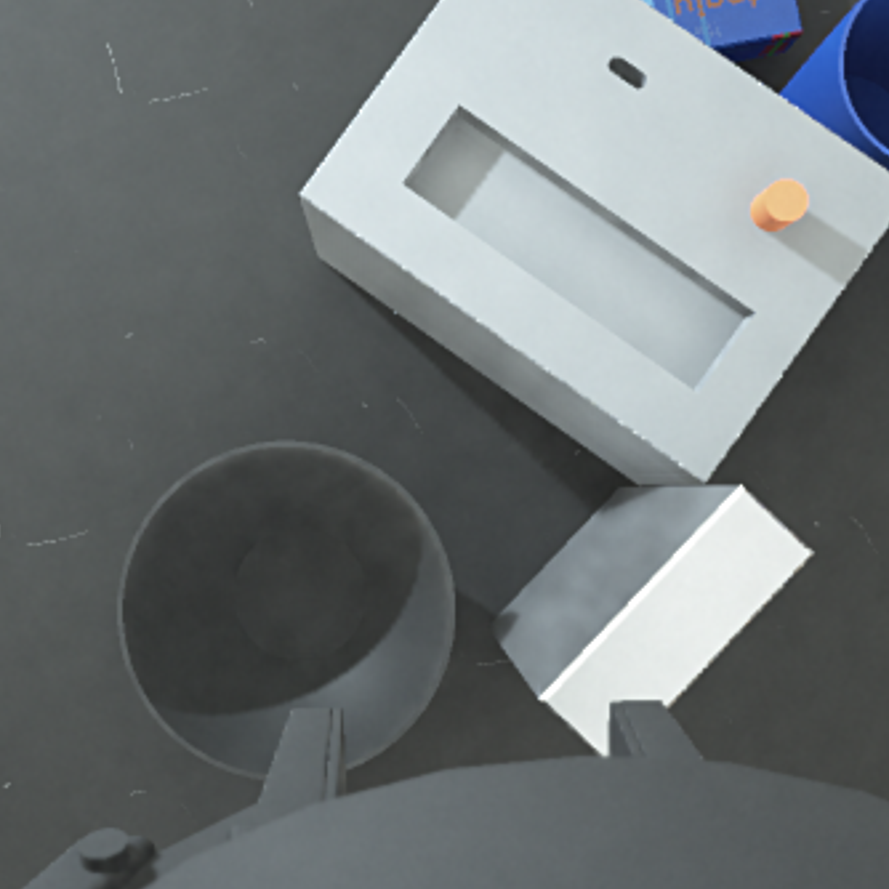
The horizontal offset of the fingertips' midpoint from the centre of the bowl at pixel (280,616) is 42 millimetres.
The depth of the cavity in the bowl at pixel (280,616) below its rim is 48 millimetres.
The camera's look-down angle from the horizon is 86 degrees.
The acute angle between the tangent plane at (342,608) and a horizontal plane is 0 degrees.
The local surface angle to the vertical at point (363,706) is 30 degrees.
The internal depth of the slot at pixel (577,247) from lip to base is 8 millimetres.
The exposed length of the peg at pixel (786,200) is 11 millimetres.
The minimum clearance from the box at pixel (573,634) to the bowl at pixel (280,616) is 15 millimetres.
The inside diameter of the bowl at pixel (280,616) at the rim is 97 millimetres.
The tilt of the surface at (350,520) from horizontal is 49 degrees.
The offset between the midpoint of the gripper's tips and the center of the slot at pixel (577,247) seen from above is 109 millimetres.
